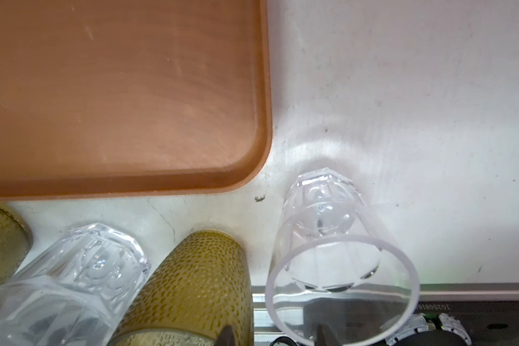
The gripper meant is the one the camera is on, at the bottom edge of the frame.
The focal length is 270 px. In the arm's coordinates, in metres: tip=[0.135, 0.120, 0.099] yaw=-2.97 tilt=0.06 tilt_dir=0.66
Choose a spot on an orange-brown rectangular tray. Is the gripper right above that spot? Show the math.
Orange-brown rectangular tray: at (84, 60)
Where the gripper would land: (275, 197)
Offset right in the picture ≈ -0.096 m
Offset up in the picture ≈ 0.077 m
Picture right, in the arm's axes = (cos(yaw), sin(yaw)) = (cos(-2.97), sin(-2.97)) = (-0.985, -0.171)
Picture up, in the arm's axes = (-sin(yaw), cos(yaw)) = (0.171, -0.985)
Move = offset right · picture right + offset up · picture up = -0.096 · (-0.985, -0.171) + 0.077 · (0.171, -0.985) = (0.108, -0.059) m
New position = tip + move = (0.135, 0.120) + (0.108, -0.059) = (0.243, 0.061) m
Distance to move = √(0.108² + (-0.059)²) = 0.123 m
Lined up (within 0.02 m)? 0.123 ≥ 0.02, so no
